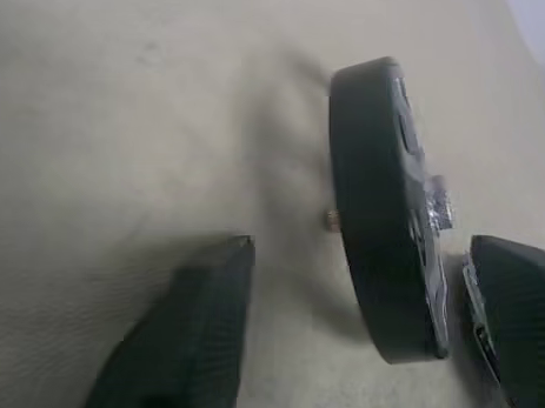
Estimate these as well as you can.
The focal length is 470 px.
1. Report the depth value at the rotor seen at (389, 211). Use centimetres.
about 9.0cm
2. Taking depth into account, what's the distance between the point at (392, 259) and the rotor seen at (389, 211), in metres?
about 0.010m
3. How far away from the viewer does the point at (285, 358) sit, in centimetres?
about 10.6cm
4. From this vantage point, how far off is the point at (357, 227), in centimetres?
about 9.2cm
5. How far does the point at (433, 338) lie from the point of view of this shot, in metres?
about 0.098m
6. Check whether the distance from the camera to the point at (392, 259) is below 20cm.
yes
